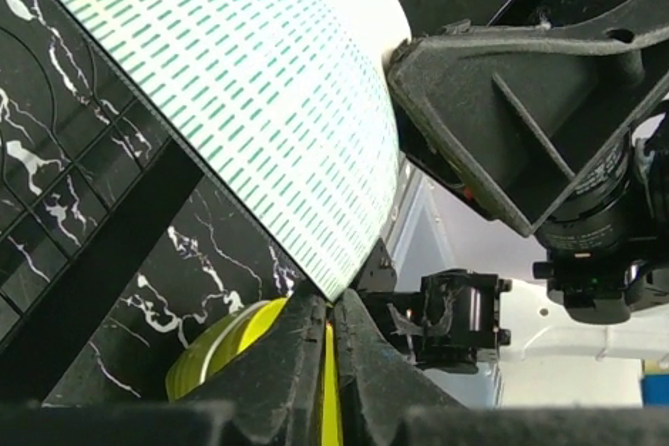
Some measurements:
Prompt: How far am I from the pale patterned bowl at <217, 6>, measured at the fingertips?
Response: Close to 73 millimetres.

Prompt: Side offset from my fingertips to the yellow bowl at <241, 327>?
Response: Just about 54 millimetres left.

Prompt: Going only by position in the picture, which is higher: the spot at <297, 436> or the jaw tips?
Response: The jaw tips are higher in the picture.

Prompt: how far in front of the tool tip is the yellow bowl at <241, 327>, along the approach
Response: About 99 millimetres along the axis.

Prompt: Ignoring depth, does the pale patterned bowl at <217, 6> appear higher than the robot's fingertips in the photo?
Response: Yes.

